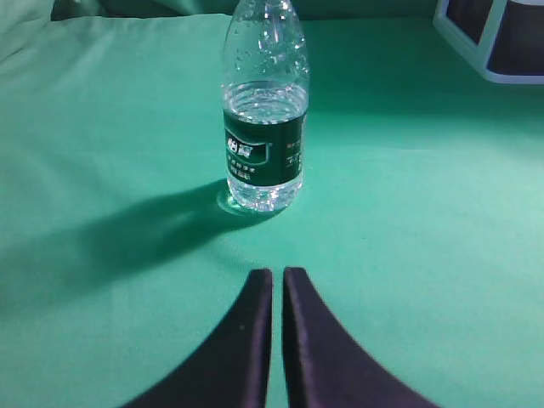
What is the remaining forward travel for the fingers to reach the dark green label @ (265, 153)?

approx. 0.172 metres

